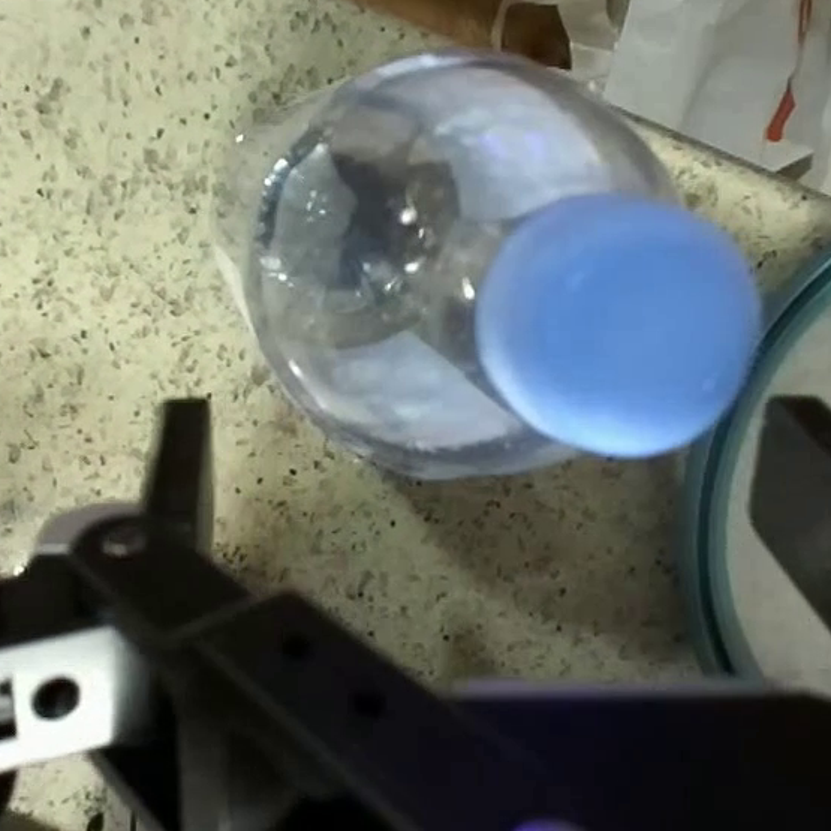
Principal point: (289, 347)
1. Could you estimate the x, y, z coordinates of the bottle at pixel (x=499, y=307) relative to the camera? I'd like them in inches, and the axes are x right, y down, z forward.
(1.0, -0.2, 5.4)
